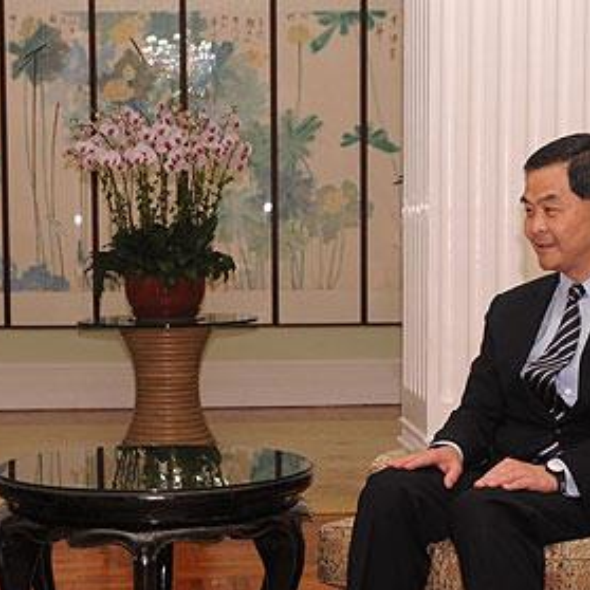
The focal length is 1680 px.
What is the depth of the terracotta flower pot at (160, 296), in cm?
703.9
